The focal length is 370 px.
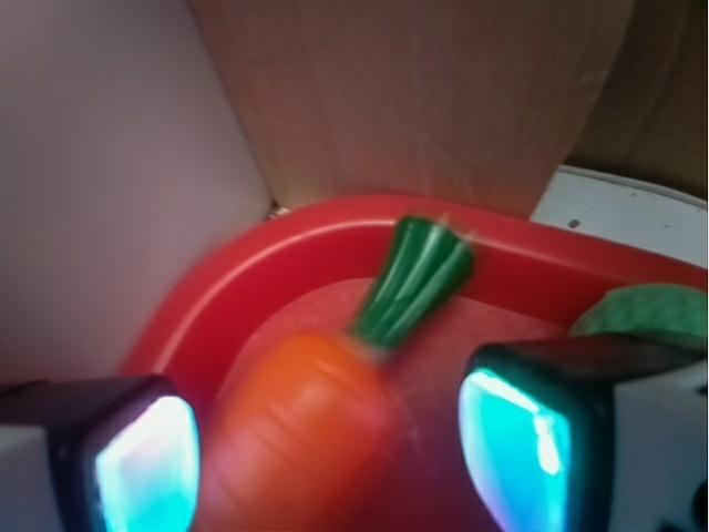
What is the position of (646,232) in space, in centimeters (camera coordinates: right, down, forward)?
(9.1, -1.2, 10.0)

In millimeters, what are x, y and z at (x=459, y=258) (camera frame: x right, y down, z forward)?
(27, -3, 81)

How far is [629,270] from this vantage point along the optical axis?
74 millimetres

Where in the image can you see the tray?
[320, 227]

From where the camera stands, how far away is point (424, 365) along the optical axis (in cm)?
9.0

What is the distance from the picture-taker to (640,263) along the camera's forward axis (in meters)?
0.074

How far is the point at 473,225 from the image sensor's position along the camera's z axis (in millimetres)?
83

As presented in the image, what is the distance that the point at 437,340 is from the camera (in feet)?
0.301

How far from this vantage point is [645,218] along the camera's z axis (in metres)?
0.102

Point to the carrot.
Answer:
(305,410)

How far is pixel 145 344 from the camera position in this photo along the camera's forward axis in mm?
83

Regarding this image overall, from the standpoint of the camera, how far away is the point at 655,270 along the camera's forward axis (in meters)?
0.073
